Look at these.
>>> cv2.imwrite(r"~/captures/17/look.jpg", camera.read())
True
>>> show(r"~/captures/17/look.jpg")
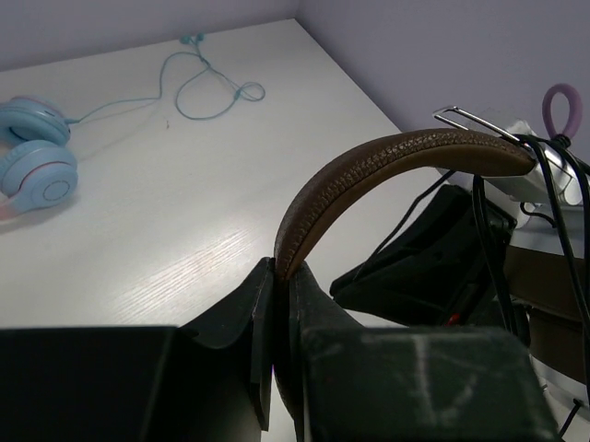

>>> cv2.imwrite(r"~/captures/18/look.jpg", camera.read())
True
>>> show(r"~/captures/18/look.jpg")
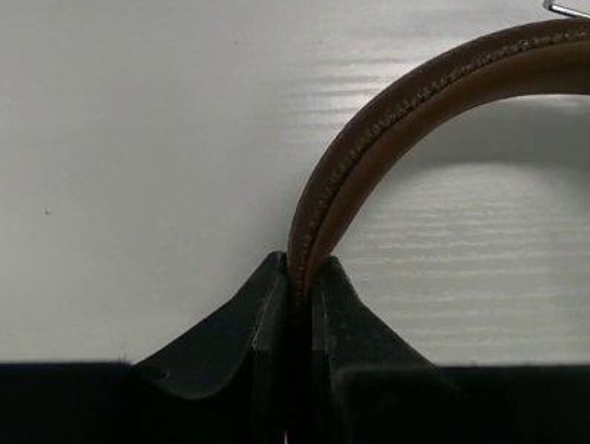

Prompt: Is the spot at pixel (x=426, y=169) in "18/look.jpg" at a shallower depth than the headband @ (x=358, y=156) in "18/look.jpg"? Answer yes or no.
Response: no

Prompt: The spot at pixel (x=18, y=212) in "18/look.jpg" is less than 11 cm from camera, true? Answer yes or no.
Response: no

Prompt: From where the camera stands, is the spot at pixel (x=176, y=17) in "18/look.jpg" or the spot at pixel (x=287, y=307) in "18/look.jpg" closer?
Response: the spot at pixel (x=287, y=307) in "18/look.jpg"

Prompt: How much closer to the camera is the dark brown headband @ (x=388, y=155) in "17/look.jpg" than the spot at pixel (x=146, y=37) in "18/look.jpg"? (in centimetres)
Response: 5.7 cm

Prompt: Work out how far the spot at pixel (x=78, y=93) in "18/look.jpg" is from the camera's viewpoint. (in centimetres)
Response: approximately 16.8 cm

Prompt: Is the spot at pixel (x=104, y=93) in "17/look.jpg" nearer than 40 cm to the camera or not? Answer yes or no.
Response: no

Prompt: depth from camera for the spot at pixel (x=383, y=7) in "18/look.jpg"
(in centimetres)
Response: approximately 16.7 cm

